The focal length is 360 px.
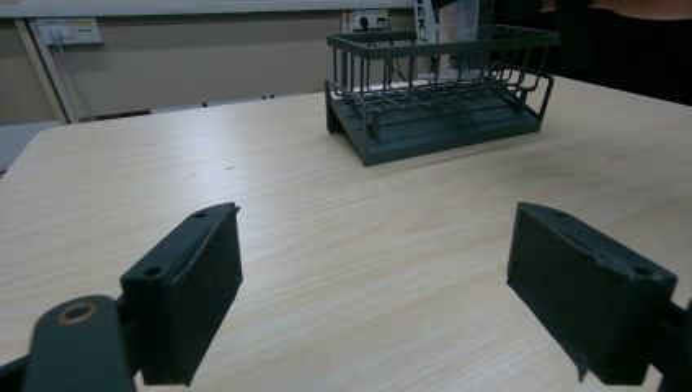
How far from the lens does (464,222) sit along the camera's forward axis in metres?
0.27

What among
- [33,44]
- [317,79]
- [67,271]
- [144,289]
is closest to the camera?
[144,289]

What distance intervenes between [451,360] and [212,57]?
168.6 centimetres

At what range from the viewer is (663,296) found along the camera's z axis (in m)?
0.06

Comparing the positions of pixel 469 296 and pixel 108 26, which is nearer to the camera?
pixel 469 296

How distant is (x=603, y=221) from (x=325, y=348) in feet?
0.78

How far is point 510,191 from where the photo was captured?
311 millimetres

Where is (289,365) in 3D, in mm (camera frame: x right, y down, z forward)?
(-27, 79, 166)

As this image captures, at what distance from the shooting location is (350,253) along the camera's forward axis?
0.773ft

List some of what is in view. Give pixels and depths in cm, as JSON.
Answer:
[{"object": "basket", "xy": [441, 115], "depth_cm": 40.0}]

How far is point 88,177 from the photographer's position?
331 mm

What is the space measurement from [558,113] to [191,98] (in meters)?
1.52

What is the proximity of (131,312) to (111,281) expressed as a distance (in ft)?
0.60

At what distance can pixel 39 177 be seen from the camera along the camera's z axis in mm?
332

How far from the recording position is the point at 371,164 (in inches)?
13.94

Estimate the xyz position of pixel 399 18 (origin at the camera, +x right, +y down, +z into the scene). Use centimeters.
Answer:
(27.5, -92.6, 184.1)

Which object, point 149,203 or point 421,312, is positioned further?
point 149,203

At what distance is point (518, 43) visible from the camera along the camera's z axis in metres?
0.37
